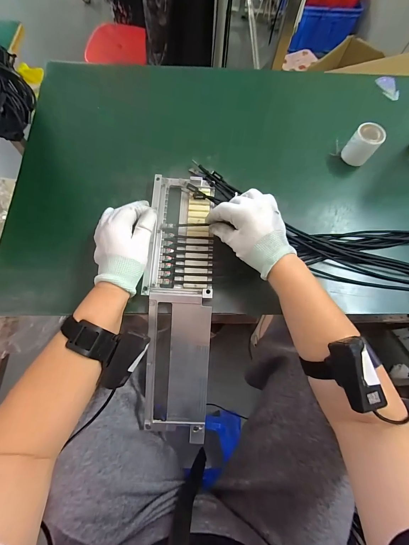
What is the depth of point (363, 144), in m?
0.425
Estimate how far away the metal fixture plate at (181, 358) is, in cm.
36.2
